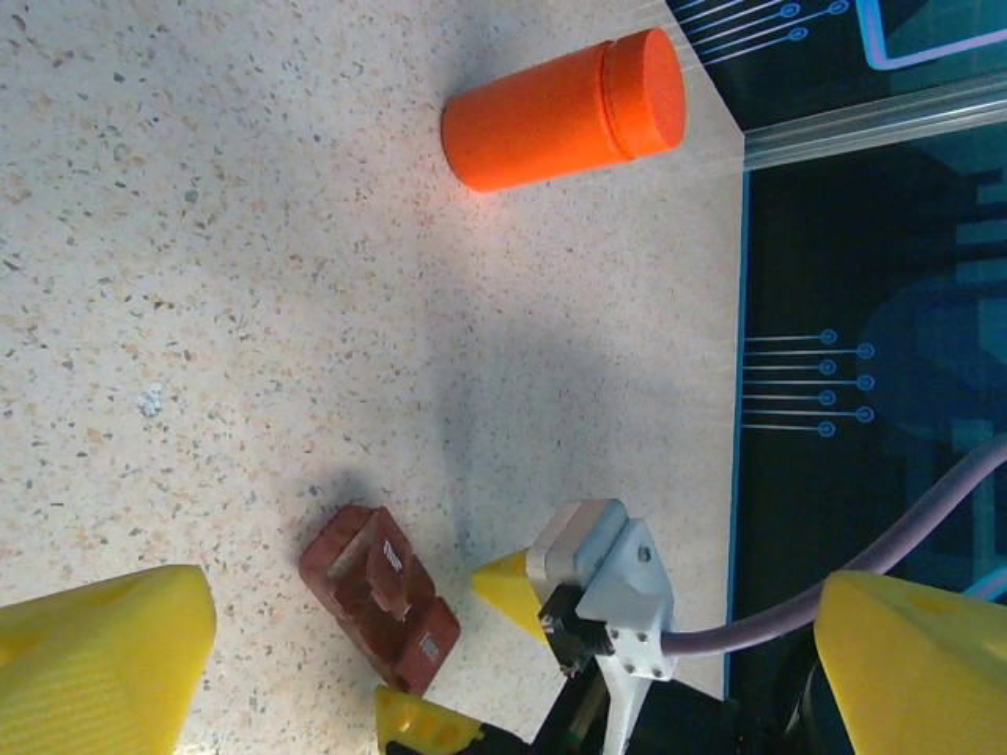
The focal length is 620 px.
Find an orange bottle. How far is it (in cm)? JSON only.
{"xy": [600, 106], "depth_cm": 25.7}
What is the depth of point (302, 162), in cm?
24.4
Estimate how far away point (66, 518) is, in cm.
17.7
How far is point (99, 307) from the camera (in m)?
0.185
